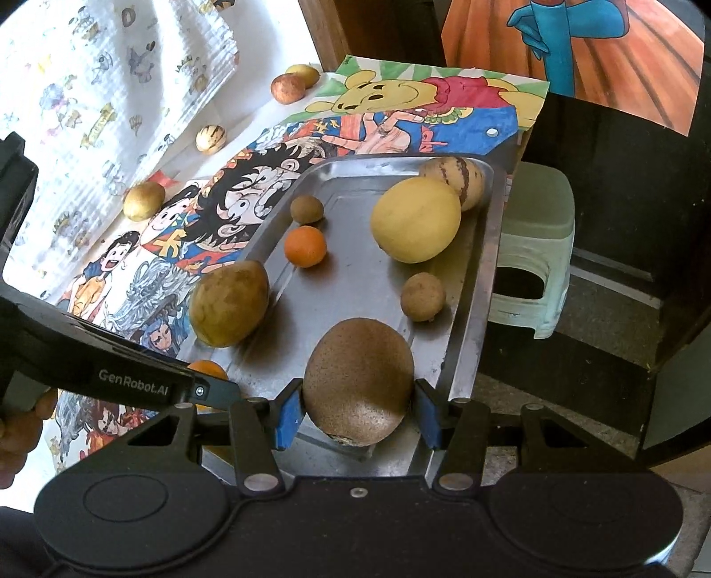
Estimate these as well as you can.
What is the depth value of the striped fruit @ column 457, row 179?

The camera is 21 cm from the striped fruit @ column 457, row 179.

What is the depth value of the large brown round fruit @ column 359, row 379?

The camera is 12 cm from the large brown round fruit @ column 359, row 379.

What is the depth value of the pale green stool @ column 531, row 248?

The camera is 60 cm from the pale green stool @ column 531, row 248.

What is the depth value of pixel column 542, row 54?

The camera is 46 cm from pixel column 542, row 54.

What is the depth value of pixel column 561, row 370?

The camera is 74 cm from pixel column 561, row 370.

